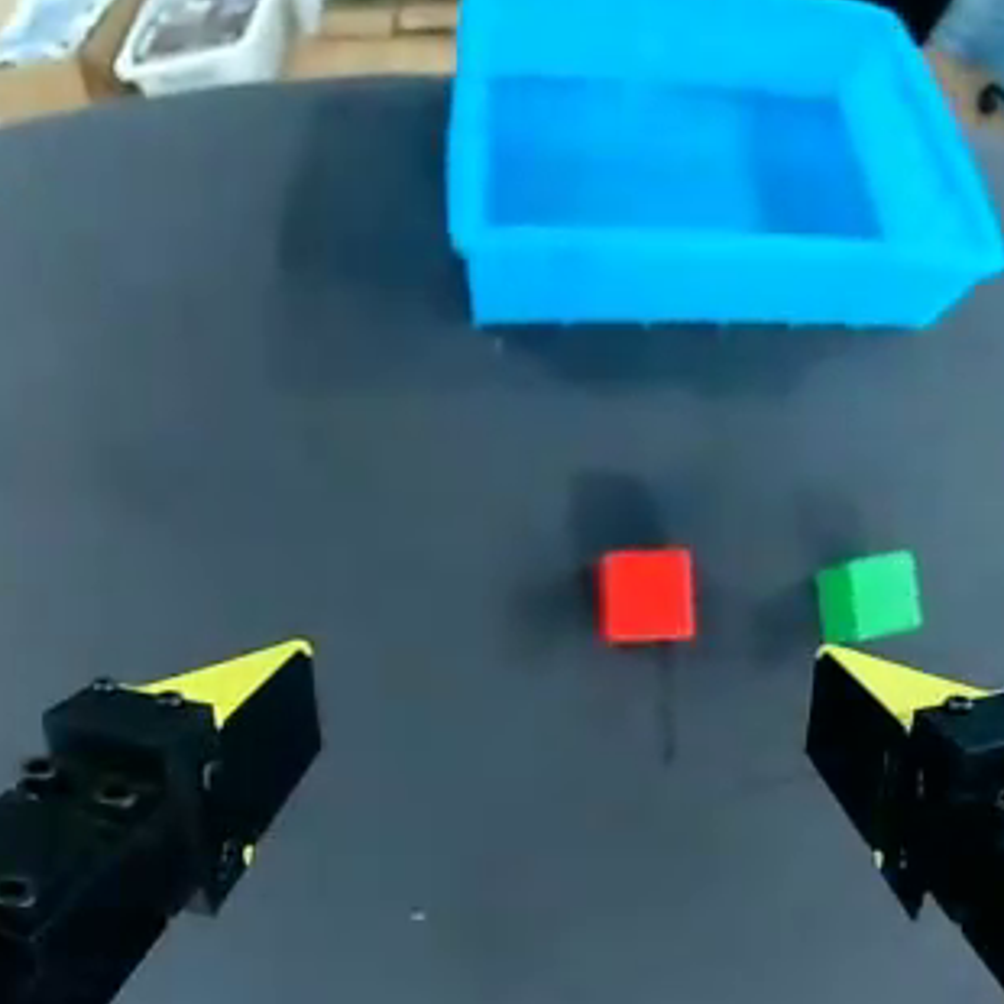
Width across the red cube at pixel (646,584), please. Answer in inches.
Answer:
~1.2 in
Which one is farther, camera-wise: the green cube at pixel (869,597) or the blue plastic box at pixel (681,147)?
Answer:
the blue plastic box
What's the length of the vector from the red cube at pixel (646,584) to the green cube at pixel (869,597)? Answer in inches.
Answer:
~3.4 in
